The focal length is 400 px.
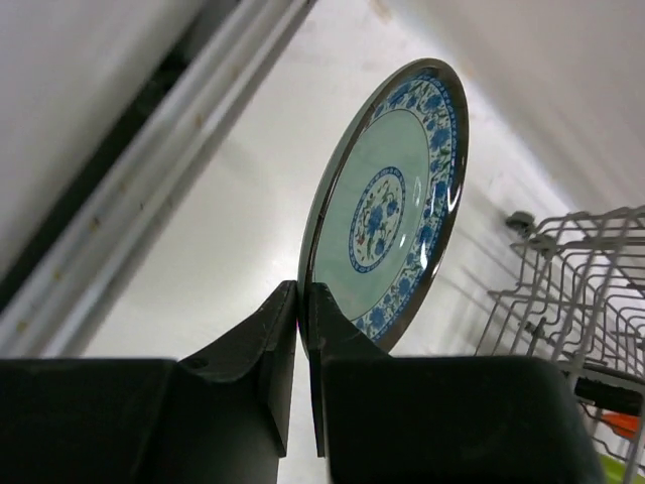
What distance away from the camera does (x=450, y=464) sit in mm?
30

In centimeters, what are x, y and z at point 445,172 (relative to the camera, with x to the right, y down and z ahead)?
(6.9, -4.3, 22.4)

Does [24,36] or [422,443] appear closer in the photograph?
[422,443]

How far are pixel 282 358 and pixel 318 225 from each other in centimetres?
5.8

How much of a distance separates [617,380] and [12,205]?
1.842ft

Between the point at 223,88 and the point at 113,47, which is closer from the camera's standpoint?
the point at 113,47

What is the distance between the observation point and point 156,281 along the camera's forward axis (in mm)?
320

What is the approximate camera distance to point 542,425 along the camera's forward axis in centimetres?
3.1

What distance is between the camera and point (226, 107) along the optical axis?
1.184 ft

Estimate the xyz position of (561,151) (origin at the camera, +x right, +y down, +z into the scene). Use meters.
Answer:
(0.311, -0.126, 0.513)

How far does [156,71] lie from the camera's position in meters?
0.365

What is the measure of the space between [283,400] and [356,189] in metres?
0.099

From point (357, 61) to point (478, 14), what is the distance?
5.59 inches

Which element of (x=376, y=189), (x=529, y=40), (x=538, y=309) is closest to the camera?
(x=376, y=189)

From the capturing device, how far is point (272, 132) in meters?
0.365

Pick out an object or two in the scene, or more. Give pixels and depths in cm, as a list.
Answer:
- patterned plate (387, 202): 19.7 cm

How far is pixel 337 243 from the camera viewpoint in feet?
0.560

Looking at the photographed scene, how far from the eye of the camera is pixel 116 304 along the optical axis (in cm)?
30.8
